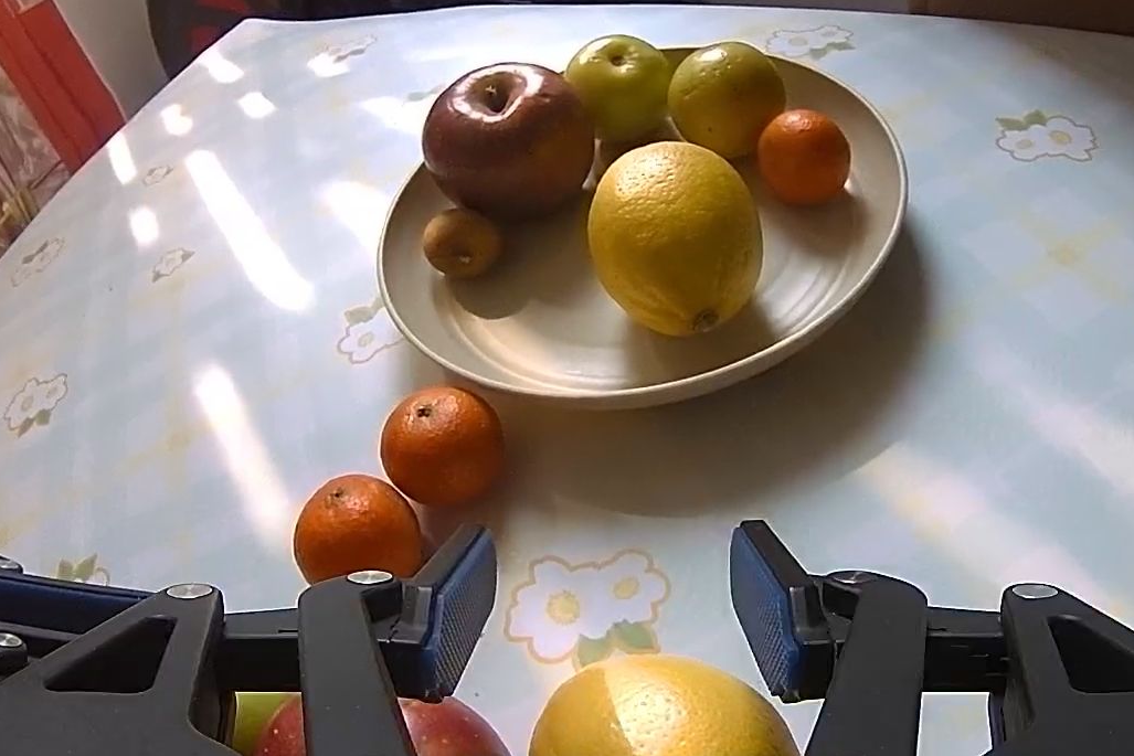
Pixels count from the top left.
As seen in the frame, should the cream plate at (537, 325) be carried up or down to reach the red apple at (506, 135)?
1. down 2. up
2
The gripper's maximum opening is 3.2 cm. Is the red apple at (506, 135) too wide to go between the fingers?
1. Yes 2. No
1
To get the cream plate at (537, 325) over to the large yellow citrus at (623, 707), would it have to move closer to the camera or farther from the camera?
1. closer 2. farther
1
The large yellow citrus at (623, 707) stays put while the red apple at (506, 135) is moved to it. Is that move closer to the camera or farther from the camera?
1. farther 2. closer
2
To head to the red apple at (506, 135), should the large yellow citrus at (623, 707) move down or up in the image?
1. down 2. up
2
